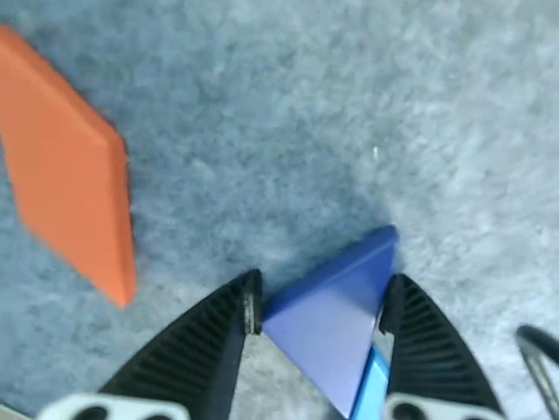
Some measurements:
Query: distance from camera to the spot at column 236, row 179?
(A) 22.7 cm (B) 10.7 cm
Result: B
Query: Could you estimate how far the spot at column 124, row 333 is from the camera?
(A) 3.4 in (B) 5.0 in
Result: B
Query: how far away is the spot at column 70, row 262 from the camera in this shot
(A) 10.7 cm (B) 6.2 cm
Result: A
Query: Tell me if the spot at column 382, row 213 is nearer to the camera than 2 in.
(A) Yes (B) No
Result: B
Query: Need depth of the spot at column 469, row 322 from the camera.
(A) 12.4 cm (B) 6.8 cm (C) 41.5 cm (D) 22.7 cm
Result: A
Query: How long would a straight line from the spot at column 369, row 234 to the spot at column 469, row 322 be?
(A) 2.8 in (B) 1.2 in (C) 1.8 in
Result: C
